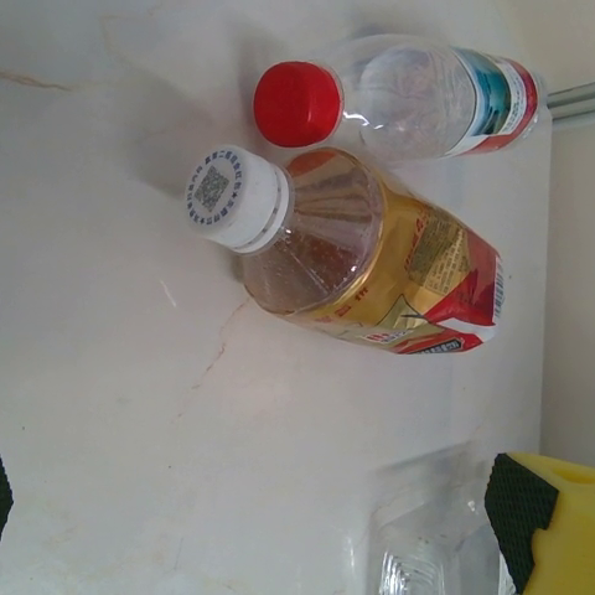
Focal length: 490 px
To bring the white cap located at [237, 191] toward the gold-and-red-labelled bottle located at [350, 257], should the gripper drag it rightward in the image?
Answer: yes
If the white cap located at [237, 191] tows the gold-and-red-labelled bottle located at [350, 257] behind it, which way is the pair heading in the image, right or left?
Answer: left
